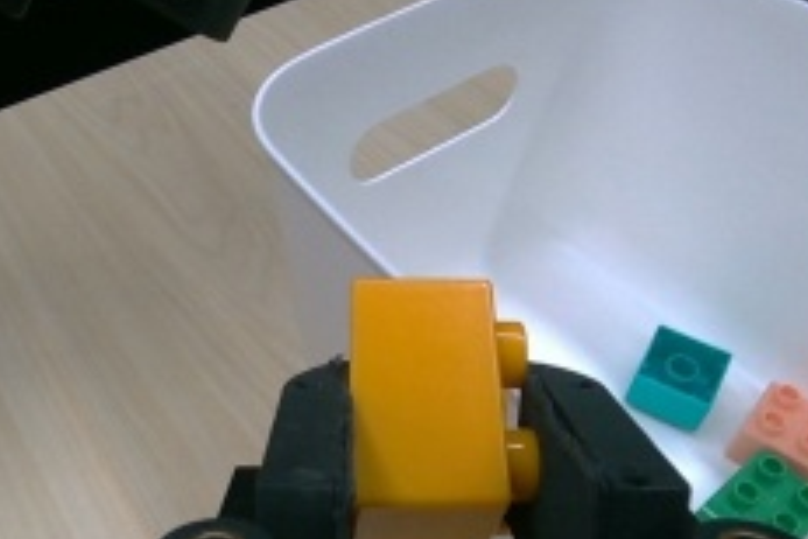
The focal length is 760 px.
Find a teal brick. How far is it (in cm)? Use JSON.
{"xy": [680, 376], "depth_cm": 32.3}
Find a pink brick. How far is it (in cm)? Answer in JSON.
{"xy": [799, 428], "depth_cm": 29.5}
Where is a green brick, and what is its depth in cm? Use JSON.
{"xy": [764, 491], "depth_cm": 27.9}
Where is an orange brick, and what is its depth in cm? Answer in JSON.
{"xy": [424, 418], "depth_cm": 9.5}
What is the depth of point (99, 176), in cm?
43.9
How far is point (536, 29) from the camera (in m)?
0.293
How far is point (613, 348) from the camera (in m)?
0.345
